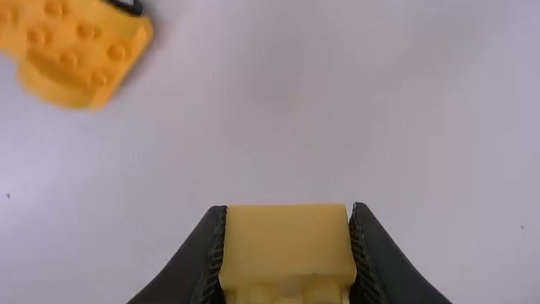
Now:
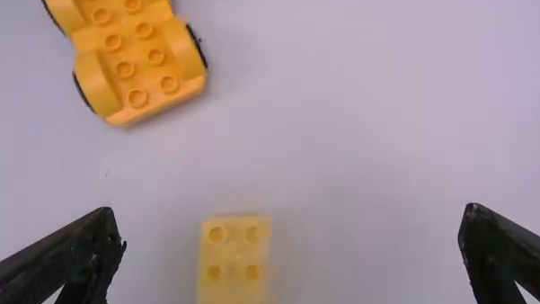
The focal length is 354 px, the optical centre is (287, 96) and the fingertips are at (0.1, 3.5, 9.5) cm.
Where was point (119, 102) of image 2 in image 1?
[87, 92]
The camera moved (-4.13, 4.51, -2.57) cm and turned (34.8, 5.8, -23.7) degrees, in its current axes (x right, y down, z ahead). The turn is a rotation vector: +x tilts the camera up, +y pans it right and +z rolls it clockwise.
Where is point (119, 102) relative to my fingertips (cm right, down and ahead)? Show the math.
Match in image 1: (87, 92)
Lens distortion: small
With the camera's turn undone = (87, 92) rotated by (-34.8, -5.8, 23.7) degrees = (-18, 220)
Disparity in x = -18 - 119 = -137 px
Pixels from centre = -18 - 287 = -305 px
Depth = (focal length × move right - pixels from centre × move ahead) / disparity = (354 × (-4.13) - (-305) × (-2.57)) / (-137) = (-1462.02 - 783.85) / (-137) = -2245.87 / (-137) = 16.4 cm
Right of the camera = (x - centre x) × depth / focal length = (119 - 287) × 16.4 / 354 = -7.8 cm
Down from the camera = (y - centre y) × depth / focal length = (102 - 96) × 16.4 / 354 = 0.3 cm
From the fingertips = (right, down, depth) - fingertips = (-7.8, 0.3, 16.4) - (0.1, 3.5, 9.5) = (-7.9, -3.2, 6.9) cm
If I closed now, would that point be between the fingertips? no
